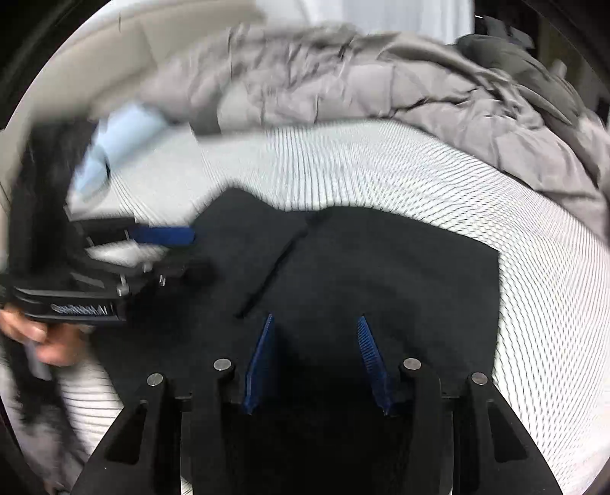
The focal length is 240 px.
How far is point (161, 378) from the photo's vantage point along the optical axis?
0.064m

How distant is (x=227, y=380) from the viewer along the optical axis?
0.228 ft

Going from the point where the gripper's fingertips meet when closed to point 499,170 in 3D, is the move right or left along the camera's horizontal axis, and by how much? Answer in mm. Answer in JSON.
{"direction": "right", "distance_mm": 309}

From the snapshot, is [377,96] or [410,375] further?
[377,96]

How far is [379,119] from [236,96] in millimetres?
284

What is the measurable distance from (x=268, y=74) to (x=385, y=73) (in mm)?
253

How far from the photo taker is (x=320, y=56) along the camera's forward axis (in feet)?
1.360

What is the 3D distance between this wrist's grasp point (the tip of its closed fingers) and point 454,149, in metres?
0.355

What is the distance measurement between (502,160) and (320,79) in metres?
0.379

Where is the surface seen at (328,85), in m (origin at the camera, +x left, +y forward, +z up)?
(-0.026, 0.354, 0.323)

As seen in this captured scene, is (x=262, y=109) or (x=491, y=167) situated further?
(x=262, y=109)

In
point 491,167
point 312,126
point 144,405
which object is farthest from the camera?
point 312,126

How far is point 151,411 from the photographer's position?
49 millimetres

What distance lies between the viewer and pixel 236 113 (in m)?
0.360

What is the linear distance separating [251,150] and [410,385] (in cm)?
33.2

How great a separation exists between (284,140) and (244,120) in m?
0.126

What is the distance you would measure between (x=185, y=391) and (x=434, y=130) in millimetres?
494

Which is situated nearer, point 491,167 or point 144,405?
point 144,405

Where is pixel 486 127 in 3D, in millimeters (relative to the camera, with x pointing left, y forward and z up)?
(-317, 290, 238)

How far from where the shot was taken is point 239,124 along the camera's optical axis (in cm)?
37.1

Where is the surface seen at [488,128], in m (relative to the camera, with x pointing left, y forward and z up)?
(-0.319, 0.289, 0.234)

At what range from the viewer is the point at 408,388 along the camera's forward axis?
0.069 metres

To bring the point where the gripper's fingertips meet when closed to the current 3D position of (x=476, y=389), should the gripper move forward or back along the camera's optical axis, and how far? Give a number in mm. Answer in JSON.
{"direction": "back", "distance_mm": 72}

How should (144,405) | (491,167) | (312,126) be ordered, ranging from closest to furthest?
(144,405) → (491,167) → (312,126)

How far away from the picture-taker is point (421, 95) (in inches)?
13.53

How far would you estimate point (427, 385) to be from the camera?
0.065m

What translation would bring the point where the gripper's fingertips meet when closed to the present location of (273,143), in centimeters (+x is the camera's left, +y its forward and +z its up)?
(6.3, 18.3, 20.2)
